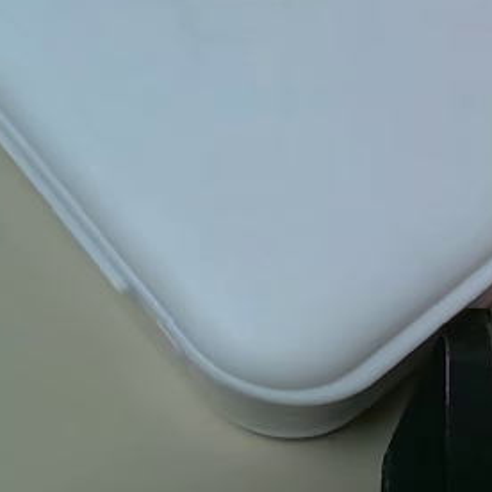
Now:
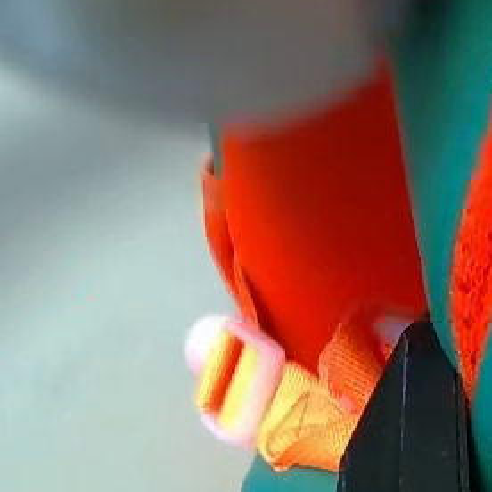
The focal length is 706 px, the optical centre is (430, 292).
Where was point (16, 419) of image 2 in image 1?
out of view
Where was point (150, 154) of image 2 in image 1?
out of view
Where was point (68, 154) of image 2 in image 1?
out of view
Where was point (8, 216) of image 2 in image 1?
out of view
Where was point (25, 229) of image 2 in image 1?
out of view
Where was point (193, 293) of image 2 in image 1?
out of view
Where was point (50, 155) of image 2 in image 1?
out of view
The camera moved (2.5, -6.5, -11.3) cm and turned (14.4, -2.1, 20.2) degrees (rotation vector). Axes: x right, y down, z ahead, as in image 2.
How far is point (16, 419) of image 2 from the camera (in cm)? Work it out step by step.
Same point in image 1: out of view, so can't triangulate
Depth: about 27.3 cm
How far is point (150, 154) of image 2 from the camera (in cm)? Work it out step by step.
Same point in image 1: out of view, so can't triangulate
Depth: about 37.5 cm
